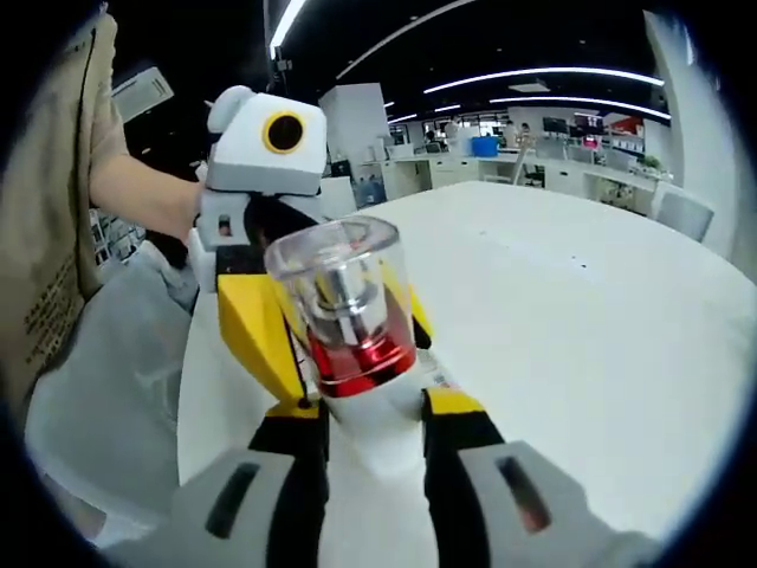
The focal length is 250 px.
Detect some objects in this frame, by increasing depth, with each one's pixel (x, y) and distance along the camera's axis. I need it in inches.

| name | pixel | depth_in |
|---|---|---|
| white cabinet | [567, 179] | 59.1 |
| white cabinet | [337, 198] | 86.6 |
| blue box | [480, 146] | 94.1 |
| white cabinet | [444, 170] | 105.1 |
| computer monitor | [550, 124] | 135.5 |
| white cabinet | [401, 179] | 146.7 |

